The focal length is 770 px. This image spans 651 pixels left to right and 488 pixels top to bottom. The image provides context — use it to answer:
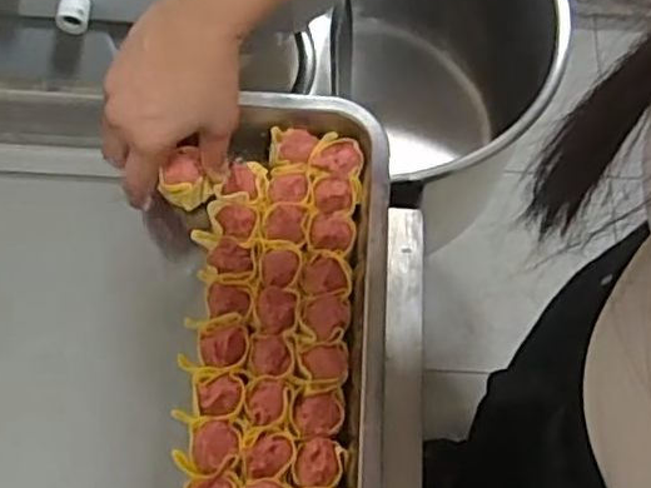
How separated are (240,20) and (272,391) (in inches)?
8.29

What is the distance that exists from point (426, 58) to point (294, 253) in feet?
2.522

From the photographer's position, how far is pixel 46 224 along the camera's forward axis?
1.766ft

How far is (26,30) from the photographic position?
69.6 centimetres

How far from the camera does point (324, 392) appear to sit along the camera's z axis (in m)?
0.457

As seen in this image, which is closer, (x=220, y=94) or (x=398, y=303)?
(x=220, y=94)

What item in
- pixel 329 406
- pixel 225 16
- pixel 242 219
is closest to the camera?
pixel 225 16

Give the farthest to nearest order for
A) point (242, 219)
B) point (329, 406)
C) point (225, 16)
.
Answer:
1. point (242, 219)
2. point (329, 406)
3. point (225, 16)

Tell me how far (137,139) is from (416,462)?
25.9cm

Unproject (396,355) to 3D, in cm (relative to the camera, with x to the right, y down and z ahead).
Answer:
(4.6, 7.3, 49.8)

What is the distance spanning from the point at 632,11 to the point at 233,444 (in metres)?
1.451

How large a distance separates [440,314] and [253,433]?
92.4cm

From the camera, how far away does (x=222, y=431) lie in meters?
0.448

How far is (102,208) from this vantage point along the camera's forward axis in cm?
53.7

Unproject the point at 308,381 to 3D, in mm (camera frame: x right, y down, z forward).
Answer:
(-10, 82, 458)

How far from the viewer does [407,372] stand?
0.493 m

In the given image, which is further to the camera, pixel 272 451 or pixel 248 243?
pixel 248 243

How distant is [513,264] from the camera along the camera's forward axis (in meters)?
1.345

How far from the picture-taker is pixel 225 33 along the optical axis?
16.33 inches

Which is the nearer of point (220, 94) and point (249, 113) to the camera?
point (220, 94)

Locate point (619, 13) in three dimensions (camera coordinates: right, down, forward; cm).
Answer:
(61.7, -48.6, 157.6)

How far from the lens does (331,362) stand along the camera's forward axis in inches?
18.12

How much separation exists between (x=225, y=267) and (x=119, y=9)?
282mm
